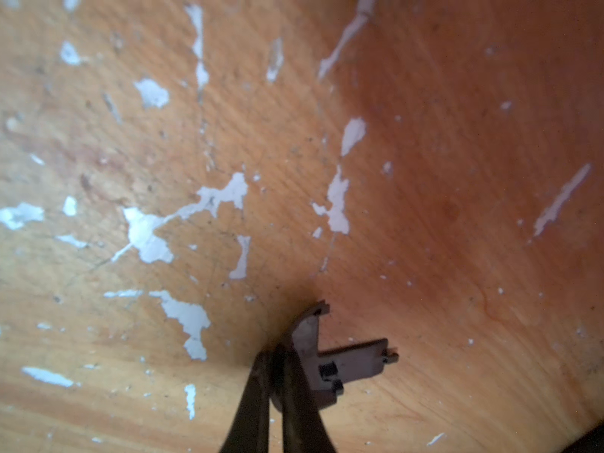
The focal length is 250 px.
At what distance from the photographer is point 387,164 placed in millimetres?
80

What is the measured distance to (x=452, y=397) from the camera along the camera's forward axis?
14.9 centimetres

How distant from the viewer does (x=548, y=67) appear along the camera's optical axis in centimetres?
8.3

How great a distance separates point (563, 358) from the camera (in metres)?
0.164

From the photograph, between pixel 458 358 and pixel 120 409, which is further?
pixel 458 358

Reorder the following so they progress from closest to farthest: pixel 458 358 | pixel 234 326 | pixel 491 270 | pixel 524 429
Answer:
pixel 234 326
pixel 491 270
pixel 458 358
pixel 524 429

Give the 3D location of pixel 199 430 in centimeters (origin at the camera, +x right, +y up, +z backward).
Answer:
(-4.4, -8.0, -10.5)

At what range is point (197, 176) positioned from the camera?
0.213 ft

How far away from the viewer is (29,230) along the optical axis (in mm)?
58

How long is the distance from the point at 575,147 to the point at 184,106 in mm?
131

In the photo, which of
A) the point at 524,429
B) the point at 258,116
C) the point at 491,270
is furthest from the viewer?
the point at 524,429

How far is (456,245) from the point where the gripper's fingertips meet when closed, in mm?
79

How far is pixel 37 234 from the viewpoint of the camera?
5.9 cm

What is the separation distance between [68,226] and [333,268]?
0.257ft

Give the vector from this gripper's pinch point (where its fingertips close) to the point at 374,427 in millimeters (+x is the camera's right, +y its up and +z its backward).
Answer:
(46, -50, -45)

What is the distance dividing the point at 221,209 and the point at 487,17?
0.086 meters

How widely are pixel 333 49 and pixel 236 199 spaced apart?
0.143 feet

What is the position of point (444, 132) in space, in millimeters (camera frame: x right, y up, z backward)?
(43, 27, -82)

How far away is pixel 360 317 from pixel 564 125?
3.65 inches

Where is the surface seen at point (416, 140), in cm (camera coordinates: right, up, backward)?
(3.4, 2.4, -8.0)

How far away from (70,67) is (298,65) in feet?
0.166

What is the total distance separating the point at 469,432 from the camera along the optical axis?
172mm

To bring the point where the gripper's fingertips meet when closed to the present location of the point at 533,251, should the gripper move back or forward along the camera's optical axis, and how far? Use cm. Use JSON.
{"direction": "forward", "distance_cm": 2.1}

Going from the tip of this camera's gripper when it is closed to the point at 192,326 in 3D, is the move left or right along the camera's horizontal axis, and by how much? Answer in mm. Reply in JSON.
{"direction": "left", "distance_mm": 28}

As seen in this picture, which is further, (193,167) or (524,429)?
(524,429)

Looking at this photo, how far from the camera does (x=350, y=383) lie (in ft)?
0.392
